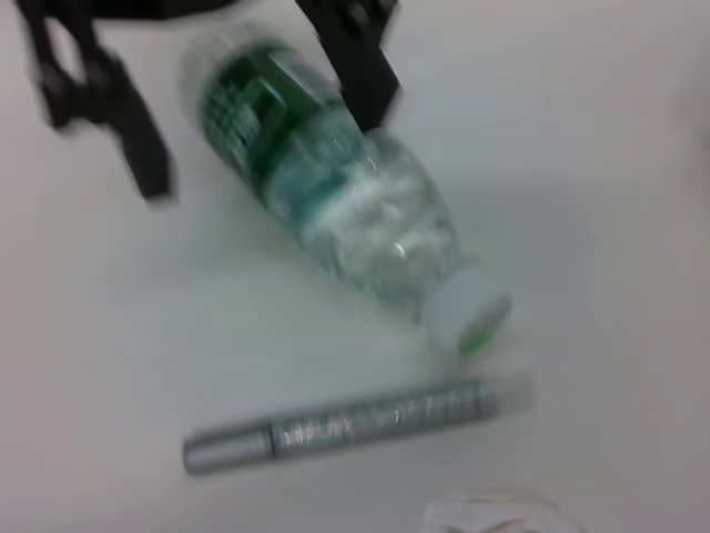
The estimated depth of the surface at (340, 374) from the camera is 10.5 inches.
The range from the camera to the surface at (38, 451) is 10.1 inches.
The distance from the camera to the surface at (595, 185) is 12.2 inches.
